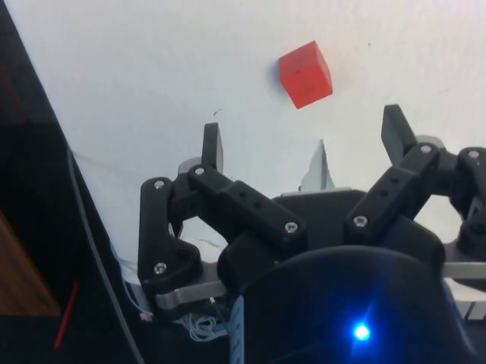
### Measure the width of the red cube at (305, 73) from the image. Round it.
6 centimeters

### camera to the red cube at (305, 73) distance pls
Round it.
54 centimeters

